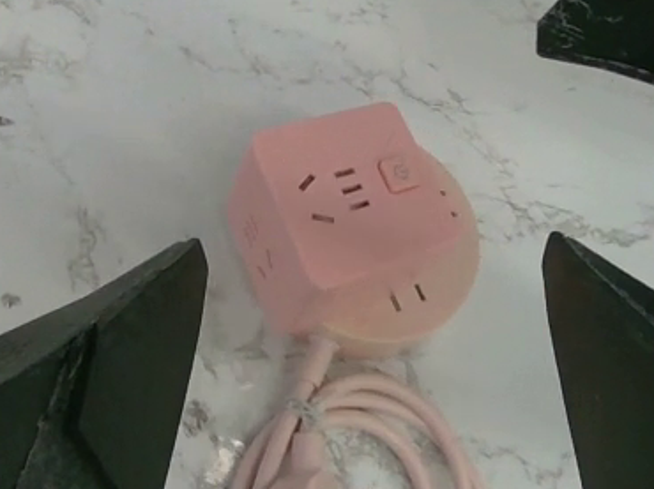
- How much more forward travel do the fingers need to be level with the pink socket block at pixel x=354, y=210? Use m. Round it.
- Roughly 0.06m
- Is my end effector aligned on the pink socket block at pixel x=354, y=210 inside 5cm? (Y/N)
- N
